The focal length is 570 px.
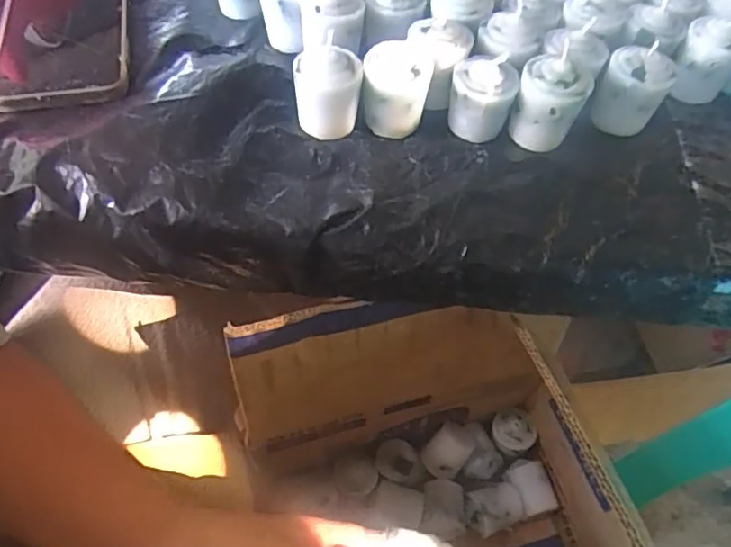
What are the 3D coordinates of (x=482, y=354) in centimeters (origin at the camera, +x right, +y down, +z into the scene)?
(8.5, 5.9, 41.9)

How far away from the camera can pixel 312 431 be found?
1.419ft

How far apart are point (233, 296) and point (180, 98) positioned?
0.15m

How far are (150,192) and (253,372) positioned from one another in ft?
0.40

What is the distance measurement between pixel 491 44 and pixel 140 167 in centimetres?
20.8

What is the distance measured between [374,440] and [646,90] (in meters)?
0.33

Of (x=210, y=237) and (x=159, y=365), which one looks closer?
(x=210, y=237)

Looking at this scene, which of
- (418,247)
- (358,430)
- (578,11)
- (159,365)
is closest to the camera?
(418,247)

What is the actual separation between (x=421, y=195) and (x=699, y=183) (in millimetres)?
161

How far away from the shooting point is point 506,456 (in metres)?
0.52

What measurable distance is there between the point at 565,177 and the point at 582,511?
0.29 metres

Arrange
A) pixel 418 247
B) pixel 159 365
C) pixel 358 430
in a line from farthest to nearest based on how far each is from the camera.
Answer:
pixel 358 430
pixel 159 365
pixel 418 247

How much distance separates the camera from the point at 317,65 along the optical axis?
307 millimetres

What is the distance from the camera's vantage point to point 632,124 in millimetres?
340

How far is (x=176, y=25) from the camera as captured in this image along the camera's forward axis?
0.39 metres

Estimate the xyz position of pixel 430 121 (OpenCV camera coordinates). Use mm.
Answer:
(40, -93, 349)

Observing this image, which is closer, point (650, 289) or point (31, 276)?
point (650, 289)

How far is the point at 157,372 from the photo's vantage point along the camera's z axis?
15.25 inches

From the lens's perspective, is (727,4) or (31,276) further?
(31,276)

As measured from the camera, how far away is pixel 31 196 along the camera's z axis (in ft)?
0.97

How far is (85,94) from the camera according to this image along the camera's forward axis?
0.34 m

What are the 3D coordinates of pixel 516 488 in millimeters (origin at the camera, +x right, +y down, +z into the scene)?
(131, 186, 498)

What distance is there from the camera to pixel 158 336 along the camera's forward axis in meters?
0.39
